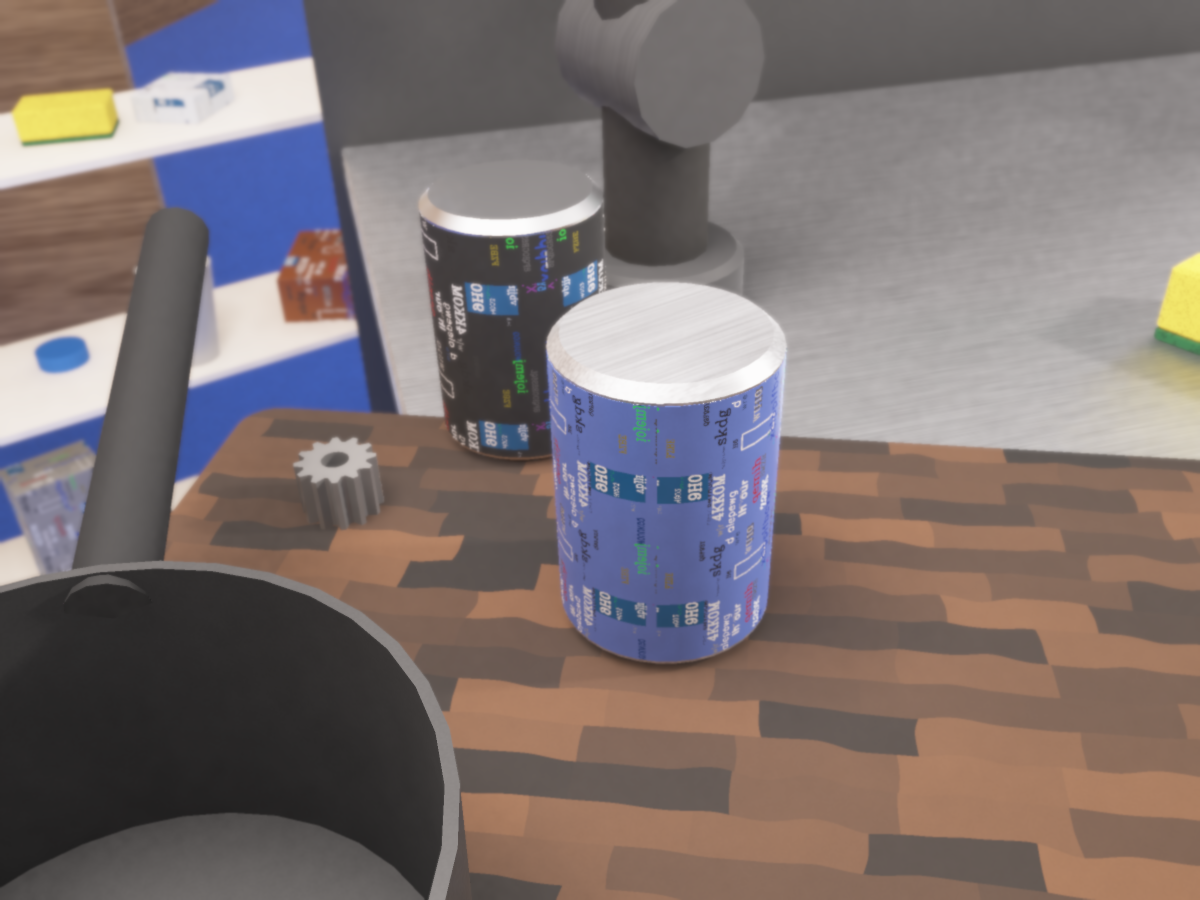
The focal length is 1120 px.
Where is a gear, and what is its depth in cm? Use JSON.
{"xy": [339, 483], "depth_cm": 43.4}
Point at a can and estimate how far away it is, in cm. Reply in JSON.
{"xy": [506, 293], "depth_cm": 43.2}
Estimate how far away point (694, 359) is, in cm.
32.9
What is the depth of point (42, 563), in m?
1.295
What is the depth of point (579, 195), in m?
0.438
